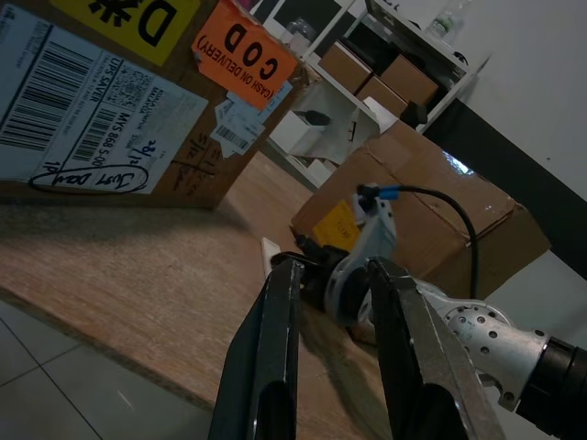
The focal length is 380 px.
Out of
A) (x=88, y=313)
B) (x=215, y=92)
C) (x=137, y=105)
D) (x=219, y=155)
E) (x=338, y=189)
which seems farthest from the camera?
(x=338, y=189)

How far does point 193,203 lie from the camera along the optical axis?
1.231ft

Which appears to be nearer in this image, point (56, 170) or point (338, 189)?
point (56, 170)

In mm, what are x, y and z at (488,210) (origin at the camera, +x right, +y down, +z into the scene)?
(194, -5, 371)

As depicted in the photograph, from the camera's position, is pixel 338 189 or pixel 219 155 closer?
pixel 219 155

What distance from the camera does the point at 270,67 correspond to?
323mm

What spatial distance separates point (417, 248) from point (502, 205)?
92mm

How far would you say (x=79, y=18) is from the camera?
0.182 metres

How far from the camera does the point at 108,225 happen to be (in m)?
0.271

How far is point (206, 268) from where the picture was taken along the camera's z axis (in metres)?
0.315

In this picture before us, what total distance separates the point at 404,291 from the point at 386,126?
0.463 meters

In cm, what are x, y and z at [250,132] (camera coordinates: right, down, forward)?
(-4.6, -8.3, 36.8)

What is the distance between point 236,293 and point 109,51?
20.0 centimetres

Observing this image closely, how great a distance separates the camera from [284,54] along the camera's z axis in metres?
0.327

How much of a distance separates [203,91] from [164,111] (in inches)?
1.36

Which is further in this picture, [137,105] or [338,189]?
[338,189]

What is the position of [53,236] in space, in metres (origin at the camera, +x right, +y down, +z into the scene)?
(-0.151, 0.013, 0.227)

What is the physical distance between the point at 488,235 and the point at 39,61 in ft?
1.237

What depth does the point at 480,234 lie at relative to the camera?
1.192ft

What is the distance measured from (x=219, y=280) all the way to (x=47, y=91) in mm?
182

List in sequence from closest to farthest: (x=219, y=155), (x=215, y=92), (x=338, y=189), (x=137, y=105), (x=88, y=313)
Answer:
(x=88, y=313) < (x=137, y=105) < (x=215, y=92) < (x=219, y=155) < (x=338, y=189)

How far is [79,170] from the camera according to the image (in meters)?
0.243

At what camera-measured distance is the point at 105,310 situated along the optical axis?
0.211m
